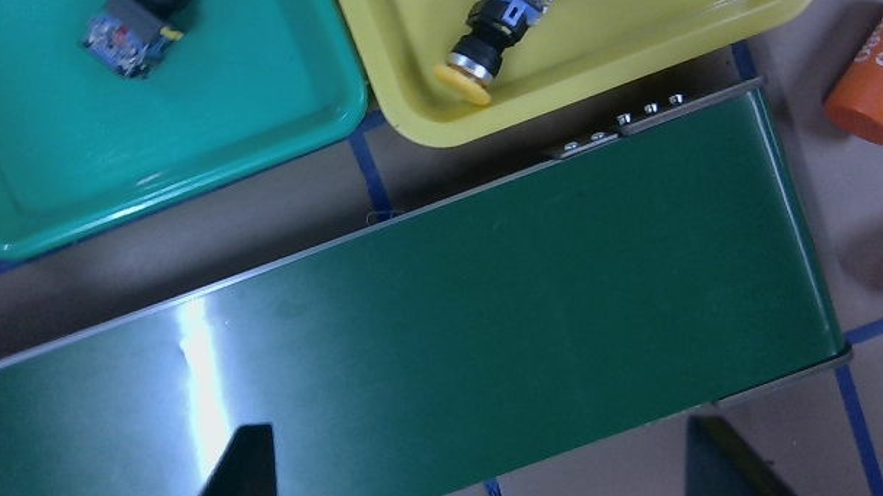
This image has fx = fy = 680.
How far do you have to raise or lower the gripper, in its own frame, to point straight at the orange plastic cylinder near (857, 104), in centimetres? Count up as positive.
8.2
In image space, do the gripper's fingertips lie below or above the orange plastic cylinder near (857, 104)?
Below.
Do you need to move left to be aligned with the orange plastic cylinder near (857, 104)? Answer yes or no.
No.
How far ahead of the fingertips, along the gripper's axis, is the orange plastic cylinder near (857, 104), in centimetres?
23.0
